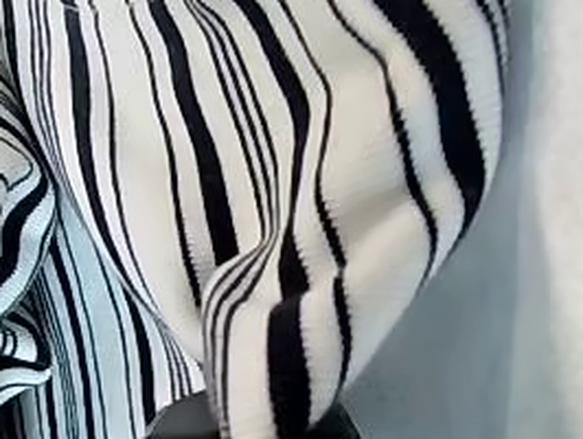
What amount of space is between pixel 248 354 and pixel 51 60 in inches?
3.64

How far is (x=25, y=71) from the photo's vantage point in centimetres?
14.5

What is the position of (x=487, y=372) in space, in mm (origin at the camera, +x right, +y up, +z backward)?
(24, -19, -81)

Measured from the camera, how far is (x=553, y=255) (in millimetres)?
79

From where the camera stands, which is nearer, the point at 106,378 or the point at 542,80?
the point at 542,80

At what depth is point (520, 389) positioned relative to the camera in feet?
0.257

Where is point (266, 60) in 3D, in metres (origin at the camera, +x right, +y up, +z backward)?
(-0.004, 0.021, -0.099)

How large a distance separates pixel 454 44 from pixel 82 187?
0.075 m

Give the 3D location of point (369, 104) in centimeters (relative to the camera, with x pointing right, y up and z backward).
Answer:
(0.9, 1.3, -8.4)

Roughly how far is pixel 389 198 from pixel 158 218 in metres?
0.048

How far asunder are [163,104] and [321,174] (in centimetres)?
4.3

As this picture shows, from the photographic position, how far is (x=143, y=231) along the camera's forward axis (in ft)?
0.378

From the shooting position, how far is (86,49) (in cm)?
13.2

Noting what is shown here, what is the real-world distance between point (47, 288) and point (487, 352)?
94 millimetres

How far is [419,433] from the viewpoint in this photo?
0.085m

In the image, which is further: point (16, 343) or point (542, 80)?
point (16, 343)

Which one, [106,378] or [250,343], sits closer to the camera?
[250,343]

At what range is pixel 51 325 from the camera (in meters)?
0.135

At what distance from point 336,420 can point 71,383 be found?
7.7 centimetres

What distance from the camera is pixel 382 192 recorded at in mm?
79

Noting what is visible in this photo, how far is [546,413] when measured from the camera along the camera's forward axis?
0.076 meters
